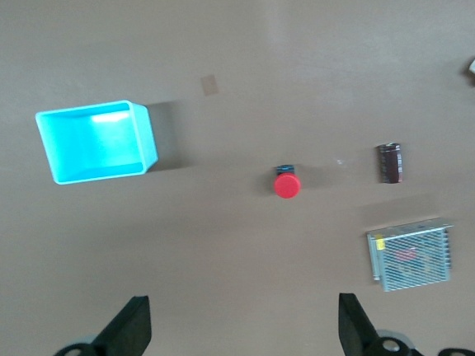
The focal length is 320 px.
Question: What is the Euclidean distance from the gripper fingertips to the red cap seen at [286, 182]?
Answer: 316 mm

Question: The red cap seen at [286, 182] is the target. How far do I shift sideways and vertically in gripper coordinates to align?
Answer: right by 39 mm / up by 34 mm

